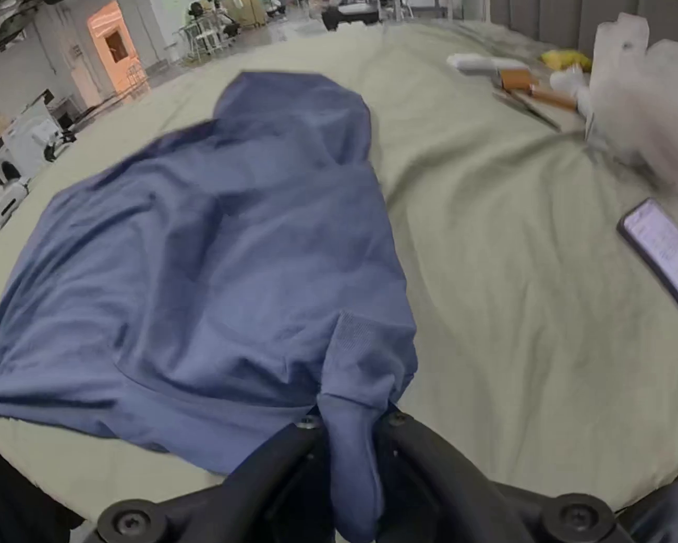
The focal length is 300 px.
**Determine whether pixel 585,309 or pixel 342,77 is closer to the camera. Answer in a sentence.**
Comparing pixel 585,309 with pixel 342,77, the nearer to the camera is pixel 585,309.

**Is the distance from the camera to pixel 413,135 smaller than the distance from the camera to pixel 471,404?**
no

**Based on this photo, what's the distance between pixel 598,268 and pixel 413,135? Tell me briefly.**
Straight-line distance, pixel 598,268 to pixel 413,135: 21cm.

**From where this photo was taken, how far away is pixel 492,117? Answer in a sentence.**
From the look of it, pixel 492,117 is 28cm from the camera.

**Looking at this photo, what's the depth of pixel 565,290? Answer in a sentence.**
Measured from the camera, pixel 565,290 is 15cm away.

